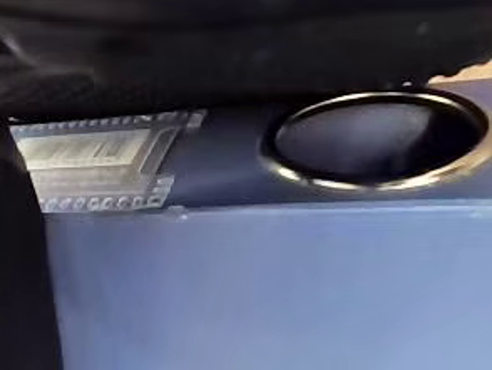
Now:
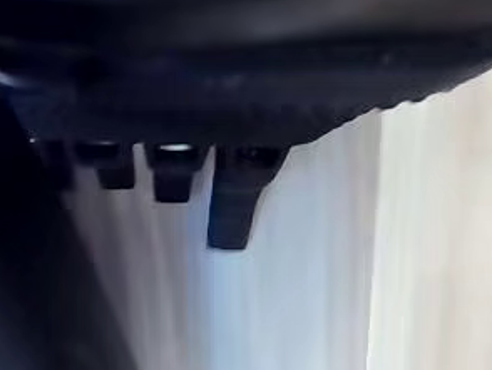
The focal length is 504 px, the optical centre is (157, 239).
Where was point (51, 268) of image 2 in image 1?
on the gripper
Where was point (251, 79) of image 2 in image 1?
on the gripper
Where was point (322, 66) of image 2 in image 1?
on the gripper
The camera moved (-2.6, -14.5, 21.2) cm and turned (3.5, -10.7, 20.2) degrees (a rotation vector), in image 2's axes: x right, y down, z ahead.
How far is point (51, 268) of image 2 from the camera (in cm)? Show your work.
In image 1: it moves with the camera, so can't triangulate
Depth ≈ 6.0 cm
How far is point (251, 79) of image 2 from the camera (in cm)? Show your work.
In image 1: it moves with the camera, so can't triangulate
Depth ≈ 7.0 cm
